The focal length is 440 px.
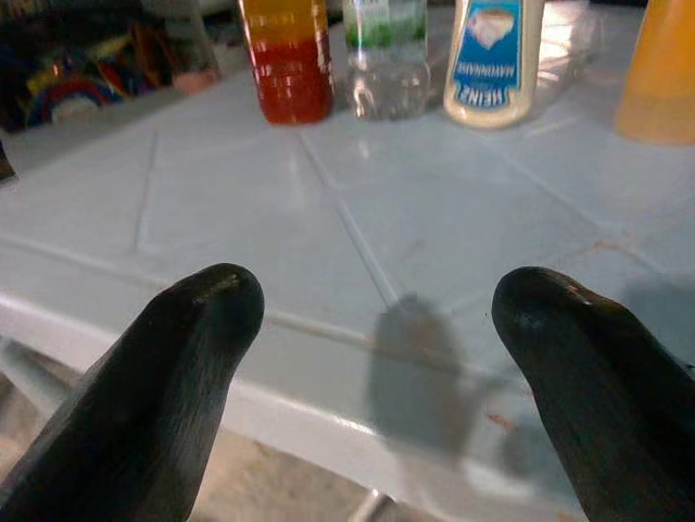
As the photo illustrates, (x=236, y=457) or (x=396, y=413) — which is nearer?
(x=396, y=413)

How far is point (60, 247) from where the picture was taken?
0.809 feet

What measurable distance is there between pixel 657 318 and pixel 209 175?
0.263 m

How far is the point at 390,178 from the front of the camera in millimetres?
270

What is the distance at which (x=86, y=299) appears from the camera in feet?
0.684

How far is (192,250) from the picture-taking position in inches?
9.06

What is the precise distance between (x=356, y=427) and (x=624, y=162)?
8.84 inches

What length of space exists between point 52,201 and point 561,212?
313mm

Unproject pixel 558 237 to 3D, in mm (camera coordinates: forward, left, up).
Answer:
(208, -97, 10)

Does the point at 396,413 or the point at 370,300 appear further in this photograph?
the point at 370,300

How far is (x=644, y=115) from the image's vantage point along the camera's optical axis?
26.9 cm

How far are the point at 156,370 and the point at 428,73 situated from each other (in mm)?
316

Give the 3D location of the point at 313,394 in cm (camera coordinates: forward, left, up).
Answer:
(15.5, 1.3, -4.7)

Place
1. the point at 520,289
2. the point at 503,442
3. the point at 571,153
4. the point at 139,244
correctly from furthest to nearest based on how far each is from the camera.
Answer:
the point at 571,153, the point at 139,244, the point at 503,442, the point at 520,289

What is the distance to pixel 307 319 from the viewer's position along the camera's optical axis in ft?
0.599

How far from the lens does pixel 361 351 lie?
0.167 meters

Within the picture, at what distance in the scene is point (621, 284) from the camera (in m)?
0.180

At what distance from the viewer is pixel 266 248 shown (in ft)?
0.734

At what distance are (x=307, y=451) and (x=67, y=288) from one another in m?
0.145

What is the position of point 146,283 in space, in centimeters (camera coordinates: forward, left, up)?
(21.3, 9.8, -1.1)

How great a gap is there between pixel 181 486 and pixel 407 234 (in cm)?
17.0

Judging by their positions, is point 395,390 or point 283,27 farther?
point 283,27

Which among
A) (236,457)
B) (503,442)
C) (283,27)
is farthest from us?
(236,457)
